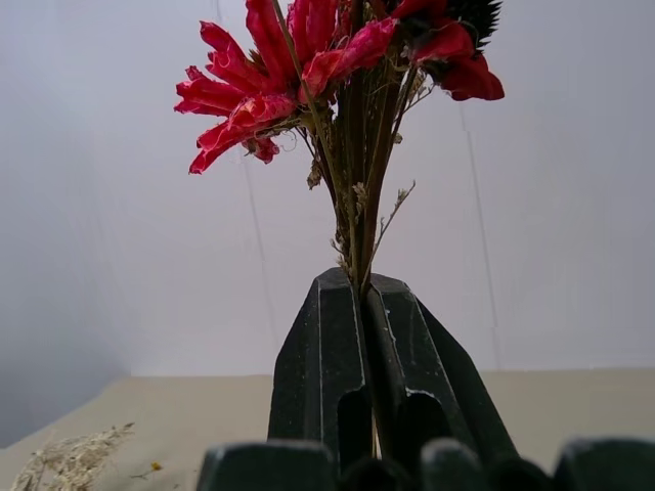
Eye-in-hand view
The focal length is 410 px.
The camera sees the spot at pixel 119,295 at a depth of 88 centimetres.
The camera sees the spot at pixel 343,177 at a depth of 9 centimetres.
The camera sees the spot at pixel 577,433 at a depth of 44 centimetres.
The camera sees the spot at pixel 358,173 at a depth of 9 centimetres.
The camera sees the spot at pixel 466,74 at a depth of 9 centimetres.
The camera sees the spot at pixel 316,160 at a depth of 9 centimetres.
